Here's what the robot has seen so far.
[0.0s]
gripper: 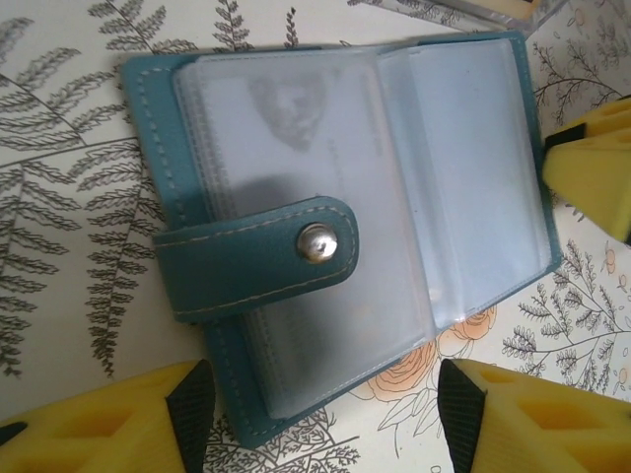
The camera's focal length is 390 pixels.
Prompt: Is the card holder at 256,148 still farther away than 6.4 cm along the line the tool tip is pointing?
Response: No

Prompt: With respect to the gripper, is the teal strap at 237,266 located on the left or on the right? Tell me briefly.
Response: Looks like left.

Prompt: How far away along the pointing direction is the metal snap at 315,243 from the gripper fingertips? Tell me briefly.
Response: 0.9 cm from the fingertips.

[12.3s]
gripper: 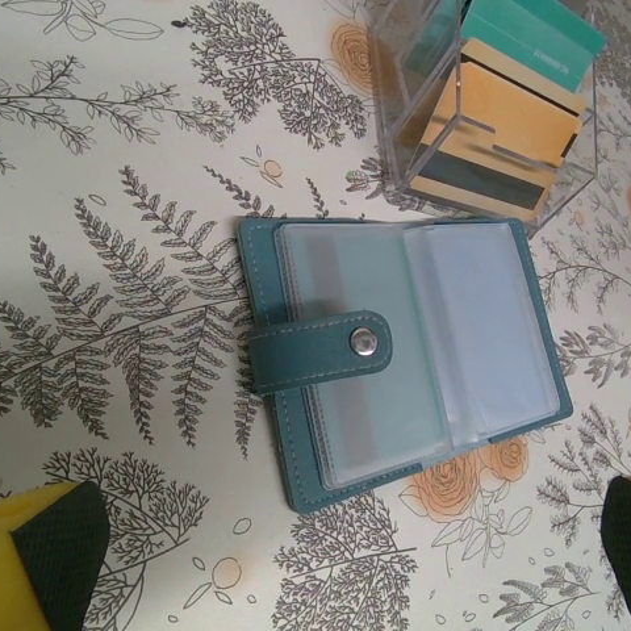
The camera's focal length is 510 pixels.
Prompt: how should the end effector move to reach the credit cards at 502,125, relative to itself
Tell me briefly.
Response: About 7.1 cm right, 4.9 cm up and 18.0 cm forward.

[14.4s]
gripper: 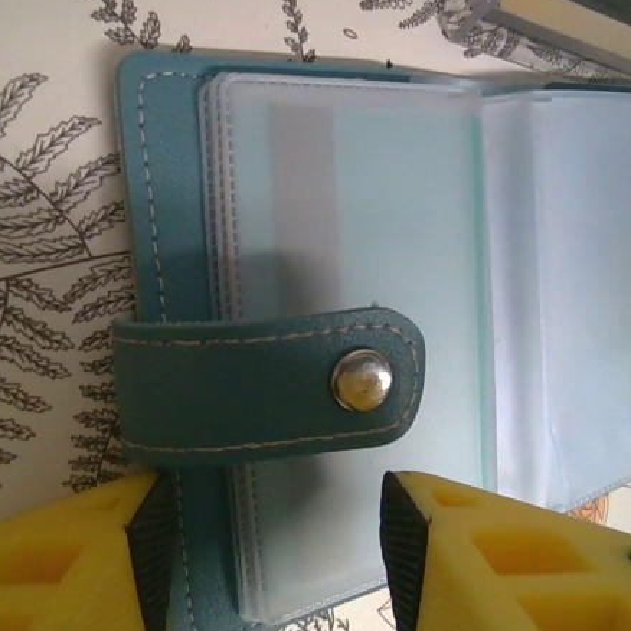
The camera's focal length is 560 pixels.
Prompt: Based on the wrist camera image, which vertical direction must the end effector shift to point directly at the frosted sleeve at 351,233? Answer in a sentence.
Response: Move the hand up.

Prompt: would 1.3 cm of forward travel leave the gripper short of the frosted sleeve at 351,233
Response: Yes

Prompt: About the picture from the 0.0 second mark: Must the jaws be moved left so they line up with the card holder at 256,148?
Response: Yes

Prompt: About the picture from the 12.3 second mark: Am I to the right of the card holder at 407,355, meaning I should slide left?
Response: No

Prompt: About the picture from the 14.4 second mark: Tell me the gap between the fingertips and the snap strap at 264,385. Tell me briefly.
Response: Estimated at 2.5 cm.

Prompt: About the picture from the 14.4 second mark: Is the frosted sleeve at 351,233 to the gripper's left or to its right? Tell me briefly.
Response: Right, I think.

